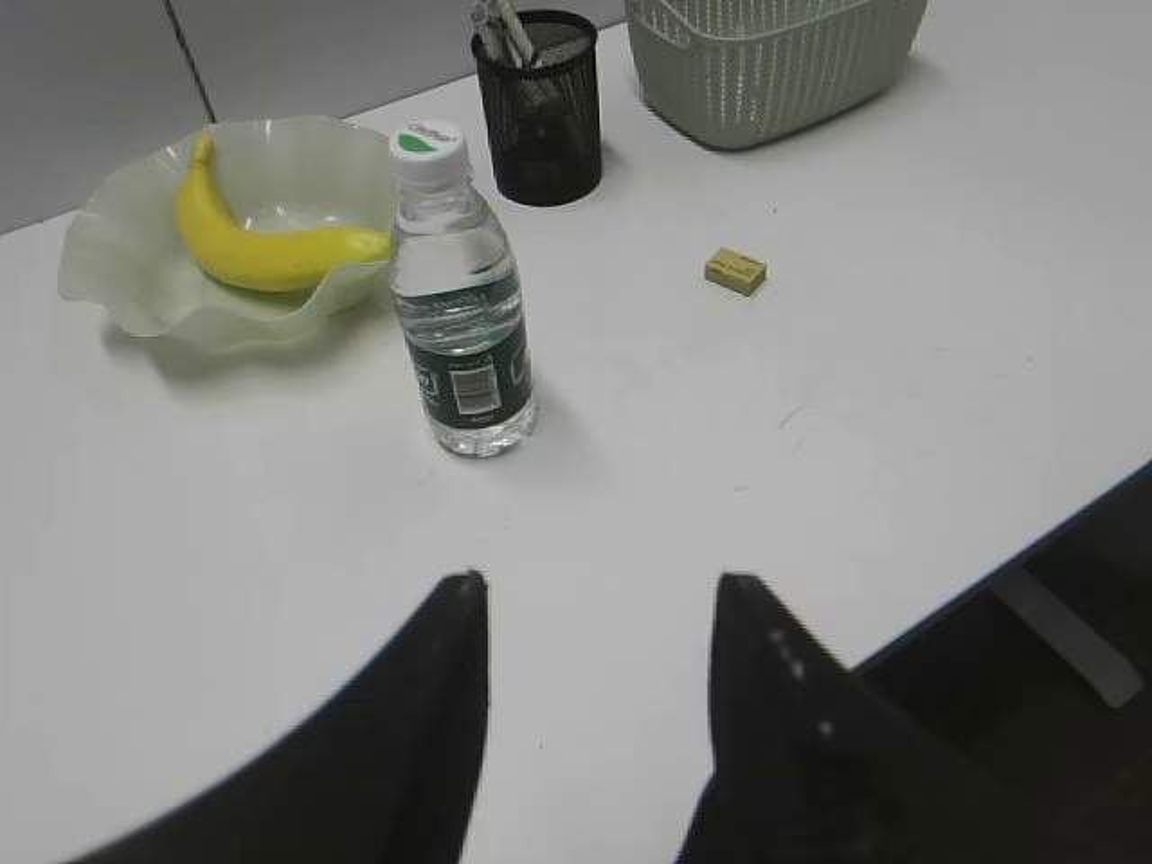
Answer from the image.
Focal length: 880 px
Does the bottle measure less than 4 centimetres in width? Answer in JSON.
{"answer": false}
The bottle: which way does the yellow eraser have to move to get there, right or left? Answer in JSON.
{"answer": "left"}
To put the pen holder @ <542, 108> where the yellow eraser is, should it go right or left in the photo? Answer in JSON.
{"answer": "right"}
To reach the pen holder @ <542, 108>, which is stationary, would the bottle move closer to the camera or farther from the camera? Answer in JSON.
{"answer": "farther"}
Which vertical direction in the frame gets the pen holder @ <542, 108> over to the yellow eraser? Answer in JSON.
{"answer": "down"}
